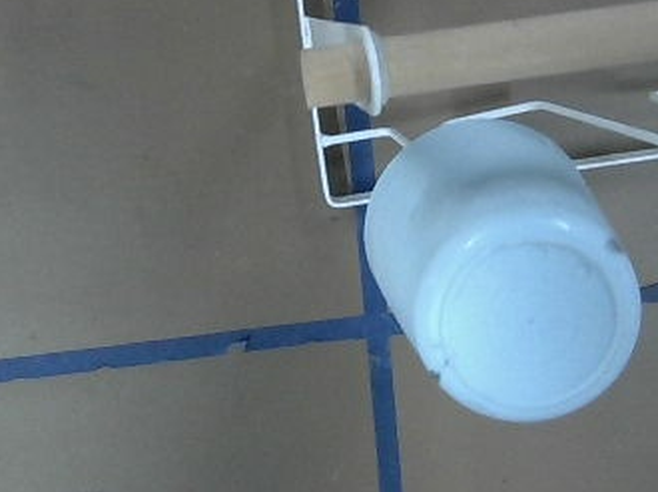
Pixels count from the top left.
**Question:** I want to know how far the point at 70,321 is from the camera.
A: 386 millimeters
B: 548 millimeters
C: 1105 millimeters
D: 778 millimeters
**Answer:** A

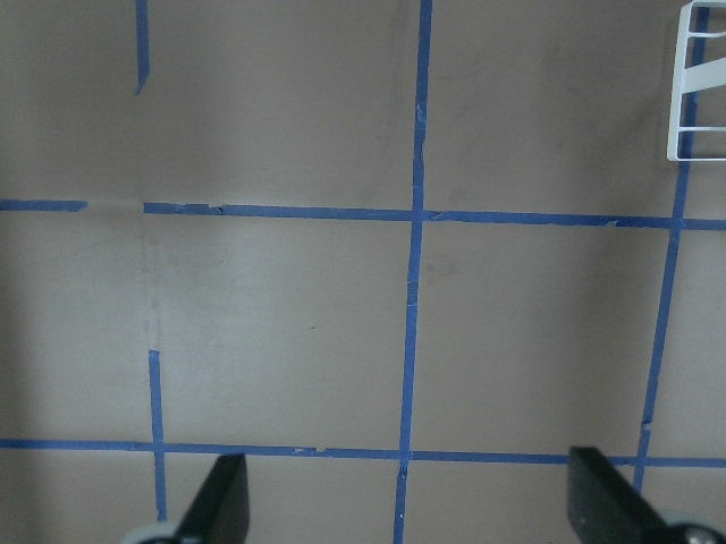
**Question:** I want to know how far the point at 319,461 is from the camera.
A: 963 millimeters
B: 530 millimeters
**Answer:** B

